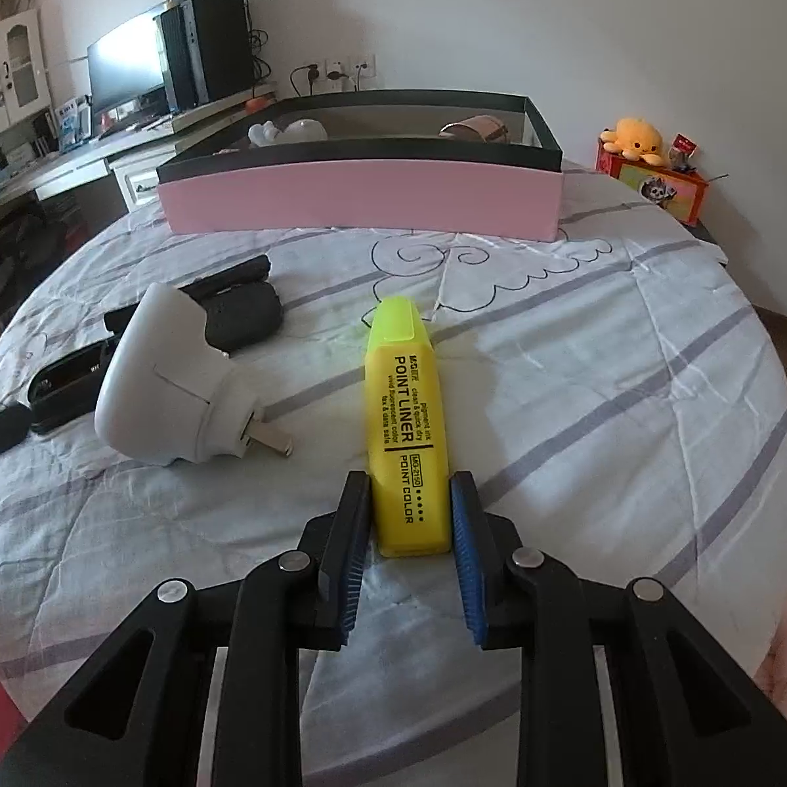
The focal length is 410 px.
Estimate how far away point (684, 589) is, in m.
0.090
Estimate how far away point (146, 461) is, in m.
0.117
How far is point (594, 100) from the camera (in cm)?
92.0
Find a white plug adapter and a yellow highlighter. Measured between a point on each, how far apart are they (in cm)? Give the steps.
White plug adapter: pixel (166, 387), depth ≈ 11.3 cm
Yellow highlighter: pixel (409, 426), depth ≈ 12.1 cm
Offset in the image plane ≈ 7.8 cm
Depth offset = 12.1 - 11.3 = 0.8 cm
Straight-line distance = sqrt(offset in the image plane^2 + depth offset^2) = sqrt(7.8^2 + 0.8^2) = 7.8 cm
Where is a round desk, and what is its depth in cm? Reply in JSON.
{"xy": [645, 394], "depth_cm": 14.1}
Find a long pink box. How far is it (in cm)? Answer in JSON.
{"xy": [363, 197], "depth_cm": 22.7}
